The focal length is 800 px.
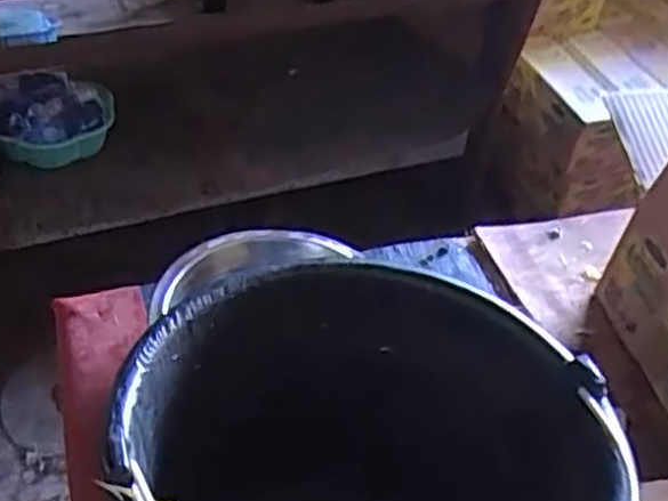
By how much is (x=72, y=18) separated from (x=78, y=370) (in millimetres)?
1882

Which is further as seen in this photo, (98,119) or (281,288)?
(98,119)

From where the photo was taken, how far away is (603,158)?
1750mm

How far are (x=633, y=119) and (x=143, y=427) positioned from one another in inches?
23.64

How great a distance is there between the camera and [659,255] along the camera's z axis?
0.767 meters

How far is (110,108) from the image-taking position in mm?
1534

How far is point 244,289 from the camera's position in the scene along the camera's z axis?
515mm

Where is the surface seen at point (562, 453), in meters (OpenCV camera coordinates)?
(0.140, 0.126, 0.511)

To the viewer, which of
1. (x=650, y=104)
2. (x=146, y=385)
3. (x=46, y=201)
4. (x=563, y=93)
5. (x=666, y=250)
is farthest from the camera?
(x=563, y=93)

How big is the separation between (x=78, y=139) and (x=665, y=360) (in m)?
1.074

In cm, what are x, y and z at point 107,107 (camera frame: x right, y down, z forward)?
(-43.8, -27.7, 153.1)

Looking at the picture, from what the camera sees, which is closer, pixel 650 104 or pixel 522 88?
pixel 650 104

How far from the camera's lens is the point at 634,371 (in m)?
0.793

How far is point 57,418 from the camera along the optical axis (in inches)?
58.58

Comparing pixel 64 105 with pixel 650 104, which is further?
pixel 64 105

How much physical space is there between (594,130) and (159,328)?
1.414 metres

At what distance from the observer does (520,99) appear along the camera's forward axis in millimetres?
1825

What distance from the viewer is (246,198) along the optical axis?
1.663 m

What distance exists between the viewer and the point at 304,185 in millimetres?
1658

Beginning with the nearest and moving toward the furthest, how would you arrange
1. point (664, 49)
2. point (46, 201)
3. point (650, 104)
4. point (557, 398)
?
point (557, 398), point (650, 104), point (46, 201), point (664, 49)

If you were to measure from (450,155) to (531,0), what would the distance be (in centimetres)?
34.5

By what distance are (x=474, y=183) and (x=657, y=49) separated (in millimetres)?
621

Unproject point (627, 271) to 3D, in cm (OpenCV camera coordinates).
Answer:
(27.8, 2.1, 80.8)
